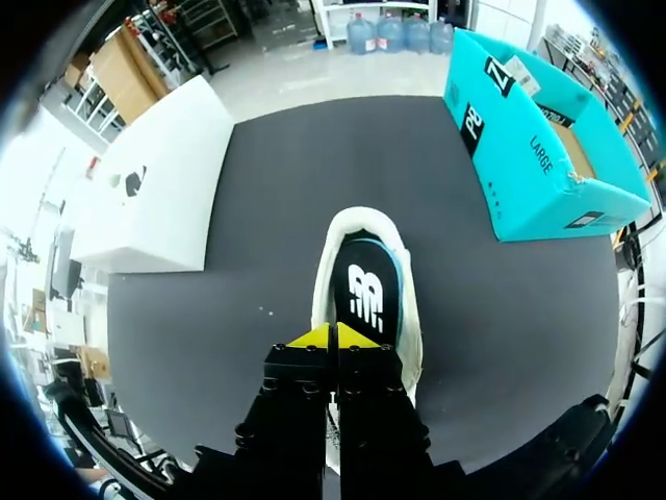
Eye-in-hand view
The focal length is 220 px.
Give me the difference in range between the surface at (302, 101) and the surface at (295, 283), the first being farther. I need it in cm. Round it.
Close to 125 cm.

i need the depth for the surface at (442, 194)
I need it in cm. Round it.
Somewhere near 26 cm.

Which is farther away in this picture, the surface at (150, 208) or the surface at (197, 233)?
I think the surface at (197, 233).

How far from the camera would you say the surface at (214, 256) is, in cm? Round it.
Estimated at 29 cm.

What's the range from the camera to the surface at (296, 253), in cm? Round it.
Its depth is about 27 cm.

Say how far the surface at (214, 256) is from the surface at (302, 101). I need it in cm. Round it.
The distance is about 170 cm.

